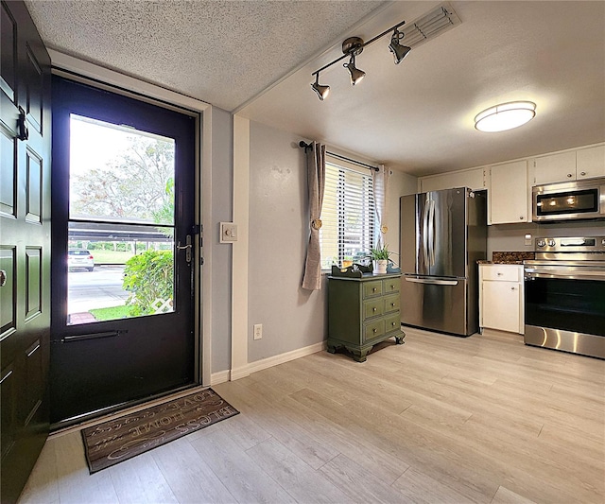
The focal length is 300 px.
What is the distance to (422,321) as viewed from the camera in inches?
157

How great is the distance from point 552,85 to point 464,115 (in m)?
0.58

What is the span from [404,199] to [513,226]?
4.76ft

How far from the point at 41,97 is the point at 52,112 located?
33 centimetres

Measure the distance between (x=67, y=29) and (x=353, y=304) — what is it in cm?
278

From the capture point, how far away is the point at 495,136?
2.93m

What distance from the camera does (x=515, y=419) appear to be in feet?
6.11

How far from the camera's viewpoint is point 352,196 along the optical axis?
3.68 metres

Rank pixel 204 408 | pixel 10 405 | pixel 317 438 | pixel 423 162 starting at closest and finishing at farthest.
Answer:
pixel 10 405
pixel 317 438
pixel 204 408
pixel 423 162

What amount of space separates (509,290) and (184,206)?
3.71 m

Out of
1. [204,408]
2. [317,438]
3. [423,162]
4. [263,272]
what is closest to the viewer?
[317,438]

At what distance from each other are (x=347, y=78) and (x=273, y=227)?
4.39 feet

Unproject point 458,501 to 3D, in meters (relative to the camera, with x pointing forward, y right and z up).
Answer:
(1.25, 0.65, -1.05)

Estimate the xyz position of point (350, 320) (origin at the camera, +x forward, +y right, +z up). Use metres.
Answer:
(2.96, 0.48, -0.68)

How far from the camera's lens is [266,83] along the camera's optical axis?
6.68ft

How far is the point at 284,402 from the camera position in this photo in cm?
208

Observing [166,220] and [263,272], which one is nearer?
[166,220]

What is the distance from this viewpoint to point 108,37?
5.18ft

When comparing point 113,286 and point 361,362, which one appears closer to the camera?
point 113,286

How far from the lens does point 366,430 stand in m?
1.75

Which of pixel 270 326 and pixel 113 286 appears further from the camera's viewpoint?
pixel 270 326

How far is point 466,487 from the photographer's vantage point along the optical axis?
1330 millimetres

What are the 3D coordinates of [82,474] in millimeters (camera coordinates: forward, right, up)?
(1405, -1039, -1051)
